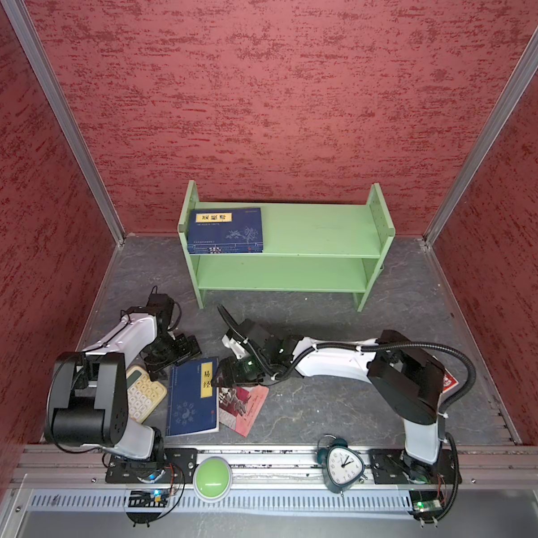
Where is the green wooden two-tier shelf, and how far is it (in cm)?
(341, 246), 81.3 cm
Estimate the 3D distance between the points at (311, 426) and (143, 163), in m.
0.913
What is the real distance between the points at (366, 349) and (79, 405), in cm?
43.7
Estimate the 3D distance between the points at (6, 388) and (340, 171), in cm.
104.9
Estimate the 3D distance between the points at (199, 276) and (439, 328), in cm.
74.8
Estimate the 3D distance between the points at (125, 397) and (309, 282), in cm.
58.4
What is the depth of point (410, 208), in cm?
117.2
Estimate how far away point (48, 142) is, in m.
0.856
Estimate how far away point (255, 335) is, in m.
0.692
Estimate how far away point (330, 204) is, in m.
1.135
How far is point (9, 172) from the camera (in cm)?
72.4
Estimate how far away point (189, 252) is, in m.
0.803
